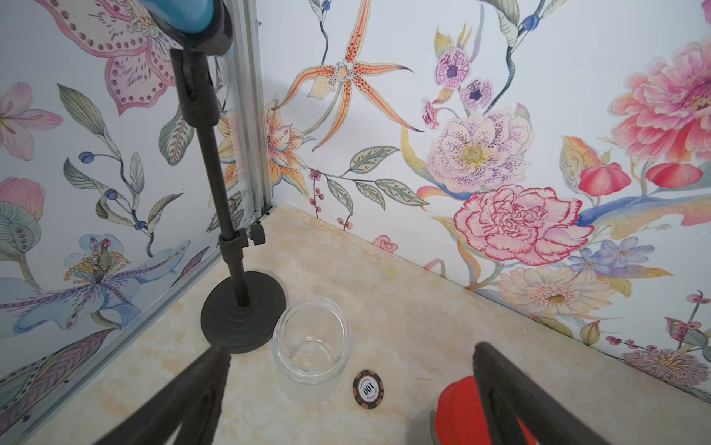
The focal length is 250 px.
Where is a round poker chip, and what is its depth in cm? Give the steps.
Location: (367, 388)
Endpoints: (352, 391), (383, 387)
Apparent size = √((383 - 352)² + (391 - 387)²) = 31 px
Real size ≈ 4.0 cm
Distance from the camera = focal length · real size / apparent size = 250 · 4.0 / 31 = 32.3 cm
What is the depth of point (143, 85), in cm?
28.3
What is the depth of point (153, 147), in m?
0.32
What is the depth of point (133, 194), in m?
0.32
